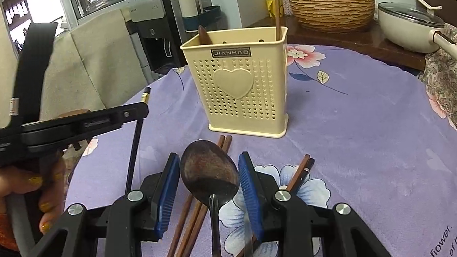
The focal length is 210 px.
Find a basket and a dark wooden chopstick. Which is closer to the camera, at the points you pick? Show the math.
Basket: pixel (239, 74), depth ≈ 26.4 cm
Dark wooden chopstick: pixel (301, 174), depth ≈ 23.4 cm
Depths: 23.4 < 26.4
Closer to the camera: dark wooden chopstick
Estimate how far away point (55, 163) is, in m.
0.133
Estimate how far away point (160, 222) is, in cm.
6.7
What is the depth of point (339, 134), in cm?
26.9
